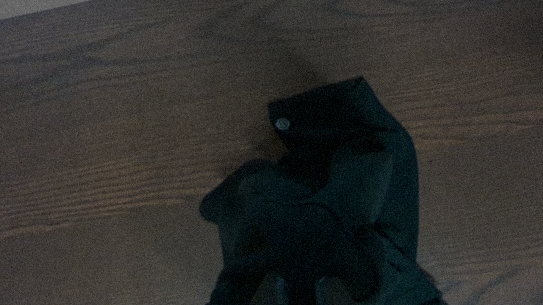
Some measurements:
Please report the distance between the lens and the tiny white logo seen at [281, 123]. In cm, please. In this image, the depth of the tiny white logo seen at [281, 123] is roughly 50.9 centimeters.
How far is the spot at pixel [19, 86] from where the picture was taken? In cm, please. Relative to the camera, the spot at pixel [19, 86] sits at a depth of 59.2 centimeters.
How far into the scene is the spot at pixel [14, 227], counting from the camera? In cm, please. The depth at the spot at pixel [14, 227] is 54.5 centimeters.
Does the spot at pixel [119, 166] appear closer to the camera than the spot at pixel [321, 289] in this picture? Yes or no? no
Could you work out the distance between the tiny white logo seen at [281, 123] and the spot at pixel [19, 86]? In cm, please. A straight line from the tiny white logo seen at [281, 123] to the spot at pixel [19, 86] would be 42.2 centimeters long.
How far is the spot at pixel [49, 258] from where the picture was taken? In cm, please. Seen from the camera, the spot at pixel [49, 258] lies at a depth of 52.9 centimeters.
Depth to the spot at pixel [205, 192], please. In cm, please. The spot at pixel [205, 192] lies at roughly 51.8 centimeters from the camera.
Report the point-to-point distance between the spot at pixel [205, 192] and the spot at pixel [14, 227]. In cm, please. The real-world distance between the spot at pixel [205, 192] and the spot at pixel [14, 227] is approximately 28.4 centimeters.
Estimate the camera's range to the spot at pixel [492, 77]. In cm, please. Measured from the camera, the spot at pixel [492, 77] is 49.5 centimeters away.
